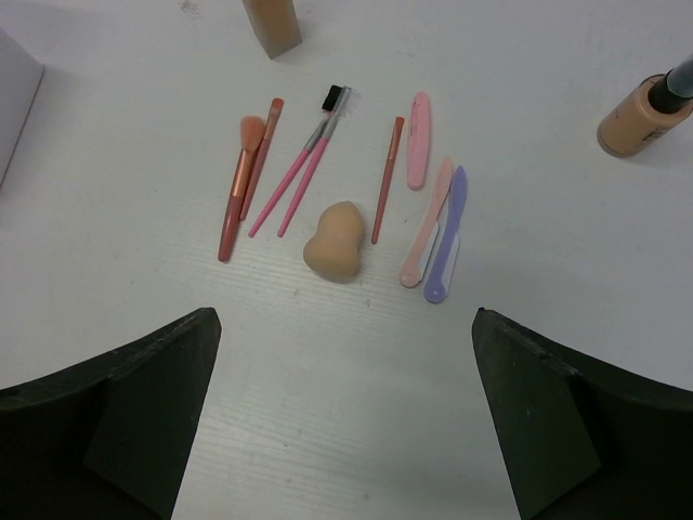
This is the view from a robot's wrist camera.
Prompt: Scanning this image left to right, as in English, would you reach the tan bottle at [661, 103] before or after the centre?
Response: after

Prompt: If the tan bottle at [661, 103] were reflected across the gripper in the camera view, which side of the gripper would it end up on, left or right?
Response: left

